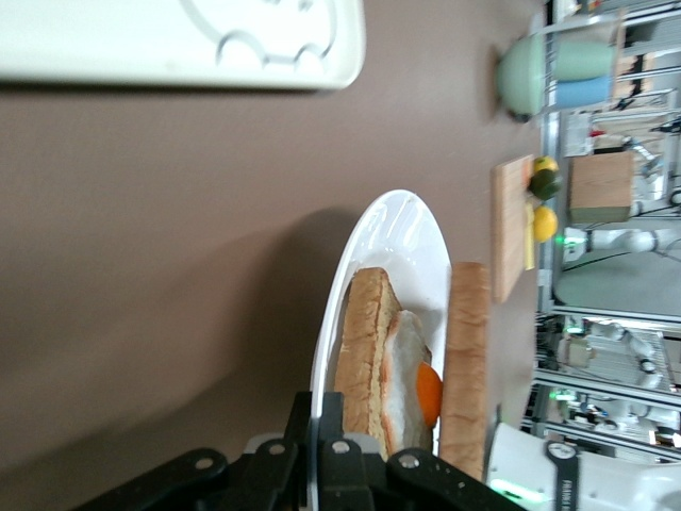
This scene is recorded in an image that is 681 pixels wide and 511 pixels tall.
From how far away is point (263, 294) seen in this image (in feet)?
0.696

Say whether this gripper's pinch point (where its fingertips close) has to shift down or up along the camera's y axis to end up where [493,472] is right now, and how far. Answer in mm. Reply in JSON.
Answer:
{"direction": "down", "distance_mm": 321}

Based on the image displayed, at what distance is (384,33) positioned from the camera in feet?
1.037

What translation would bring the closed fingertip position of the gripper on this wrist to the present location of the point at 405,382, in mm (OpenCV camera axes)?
(39, -5, 28)

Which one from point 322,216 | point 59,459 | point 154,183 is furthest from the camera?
point 322,216

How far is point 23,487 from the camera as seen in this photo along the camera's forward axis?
0.125 meters

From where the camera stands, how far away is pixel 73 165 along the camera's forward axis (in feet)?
0.433

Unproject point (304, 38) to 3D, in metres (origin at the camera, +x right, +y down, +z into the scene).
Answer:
(-0.022, -0.122, 0.227)

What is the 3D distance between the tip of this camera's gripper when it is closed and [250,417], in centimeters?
6.0

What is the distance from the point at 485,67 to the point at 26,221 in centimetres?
61.8

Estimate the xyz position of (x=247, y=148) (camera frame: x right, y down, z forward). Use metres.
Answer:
(-0.046, -0.053, 0.197)

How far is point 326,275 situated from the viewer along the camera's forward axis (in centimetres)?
26.2

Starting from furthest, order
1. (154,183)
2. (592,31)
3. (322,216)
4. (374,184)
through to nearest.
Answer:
(592,31)
(374,184)
(322,216)
(154,183)

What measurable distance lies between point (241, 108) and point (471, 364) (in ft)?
0.532

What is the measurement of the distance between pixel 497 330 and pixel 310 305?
24.15 inches

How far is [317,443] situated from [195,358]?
0.250 feet

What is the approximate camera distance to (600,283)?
2189 mm

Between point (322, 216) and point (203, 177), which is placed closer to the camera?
point (203, 177)

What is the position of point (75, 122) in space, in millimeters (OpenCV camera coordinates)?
(-87, -44, 132)

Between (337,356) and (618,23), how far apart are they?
101.4 cm

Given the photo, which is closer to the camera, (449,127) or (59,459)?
(59,459)

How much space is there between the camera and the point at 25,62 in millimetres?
118

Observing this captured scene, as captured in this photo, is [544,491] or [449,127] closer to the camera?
[449,127]

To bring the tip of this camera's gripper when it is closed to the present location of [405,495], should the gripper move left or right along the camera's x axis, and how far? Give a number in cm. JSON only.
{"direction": "right", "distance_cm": 2.6}

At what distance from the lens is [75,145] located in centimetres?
13.2

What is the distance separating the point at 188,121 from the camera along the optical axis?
0.552 feet
